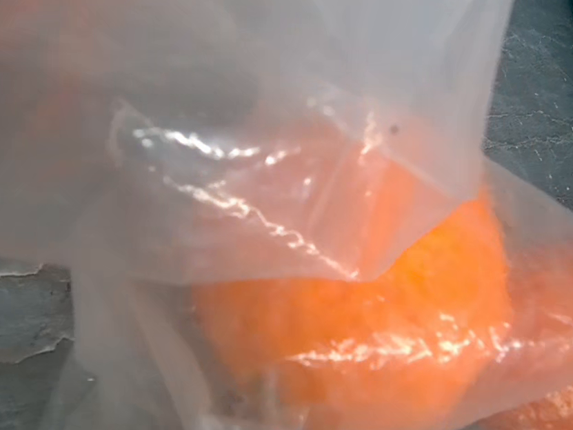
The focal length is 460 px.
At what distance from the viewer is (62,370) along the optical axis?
12.3 centimetres

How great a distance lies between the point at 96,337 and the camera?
129 mm

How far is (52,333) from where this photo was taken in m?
0.125

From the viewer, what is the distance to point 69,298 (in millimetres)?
130

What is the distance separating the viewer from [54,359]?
4.84 inches

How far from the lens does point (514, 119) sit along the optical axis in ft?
0.776

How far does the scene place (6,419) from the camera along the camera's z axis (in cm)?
11.4
